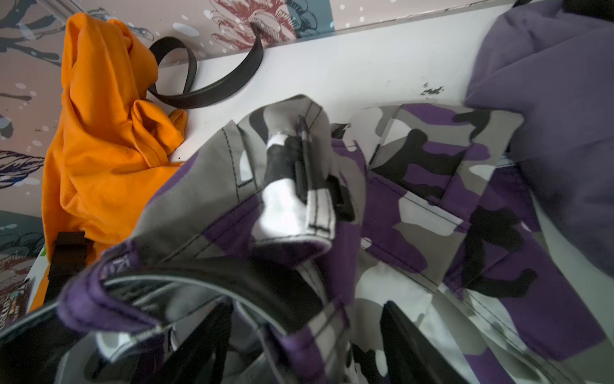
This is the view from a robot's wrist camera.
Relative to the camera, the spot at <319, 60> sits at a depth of 40 centimeters.
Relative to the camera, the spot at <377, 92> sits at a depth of 34 centimeters.
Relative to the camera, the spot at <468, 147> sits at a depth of 20 centimeters.
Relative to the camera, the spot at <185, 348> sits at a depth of 7 centimeters.
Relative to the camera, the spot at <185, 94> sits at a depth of 43 centimeters.
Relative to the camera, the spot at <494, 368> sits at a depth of 16 centimeters.
